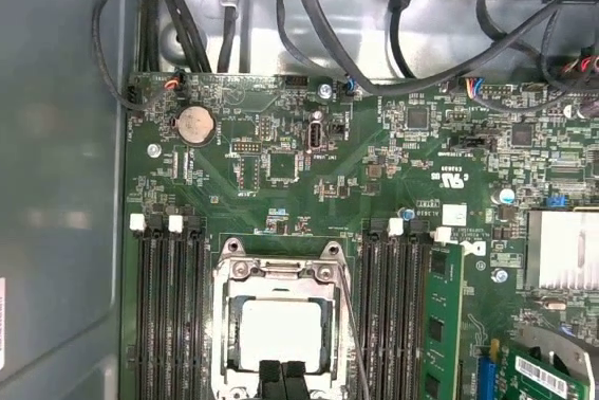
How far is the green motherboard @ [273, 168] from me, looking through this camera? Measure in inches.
Roughly 9.2 in.
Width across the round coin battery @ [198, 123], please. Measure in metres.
Roughly 0.020 m.
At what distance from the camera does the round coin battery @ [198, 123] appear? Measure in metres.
The camera is 0.229 m from the round coin battery @ [198, 123].
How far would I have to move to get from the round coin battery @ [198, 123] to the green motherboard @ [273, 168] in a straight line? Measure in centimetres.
I'd say 4.8 cm.
